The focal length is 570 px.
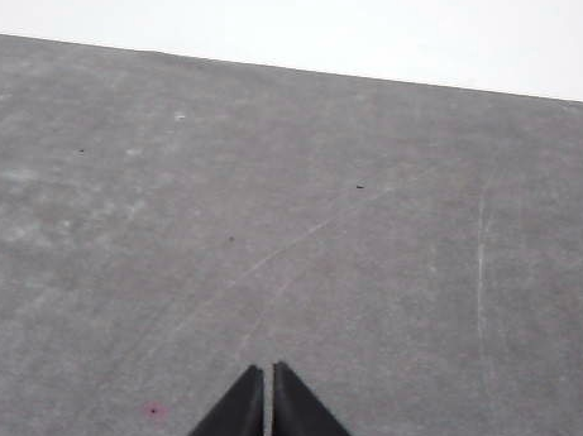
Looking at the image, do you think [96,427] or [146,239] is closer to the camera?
[96,427]

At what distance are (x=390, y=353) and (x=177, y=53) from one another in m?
0.52

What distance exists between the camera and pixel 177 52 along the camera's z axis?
2.303 ft

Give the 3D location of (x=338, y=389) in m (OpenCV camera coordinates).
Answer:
(0.022, 0.082, 0.271)

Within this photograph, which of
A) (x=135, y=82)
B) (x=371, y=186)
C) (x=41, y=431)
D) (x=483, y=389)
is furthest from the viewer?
(x=135, y=82)

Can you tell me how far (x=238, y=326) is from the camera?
30.2 centimetres

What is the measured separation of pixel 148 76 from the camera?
630 mm

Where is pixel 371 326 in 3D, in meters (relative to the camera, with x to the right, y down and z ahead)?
(0.044, 0.060, 0.314)

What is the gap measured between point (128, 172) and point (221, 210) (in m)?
0.09

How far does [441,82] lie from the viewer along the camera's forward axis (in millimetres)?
698

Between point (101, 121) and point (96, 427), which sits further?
point (101, 121)

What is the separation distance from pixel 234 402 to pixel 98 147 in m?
0.41

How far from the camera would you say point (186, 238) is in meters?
0.37

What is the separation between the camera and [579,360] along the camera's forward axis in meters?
0.31

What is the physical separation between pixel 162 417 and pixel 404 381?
11.8 centimetres

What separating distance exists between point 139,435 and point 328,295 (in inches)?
5.42

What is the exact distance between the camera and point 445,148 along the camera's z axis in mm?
541

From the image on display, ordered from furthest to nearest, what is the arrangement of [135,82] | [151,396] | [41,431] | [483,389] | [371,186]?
[135,82] → [371,186] → [483,389] → [151,396] → [41,431]

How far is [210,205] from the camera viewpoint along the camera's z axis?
1.339ft

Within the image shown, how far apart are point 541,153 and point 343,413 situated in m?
0.39

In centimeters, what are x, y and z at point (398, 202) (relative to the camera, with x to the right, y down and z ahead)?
(8.2, -1.1, 44.2)

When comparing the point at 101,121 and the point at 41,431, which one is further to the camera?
the point at 101,121

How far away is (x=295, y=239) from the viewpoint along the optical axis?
38.2cm
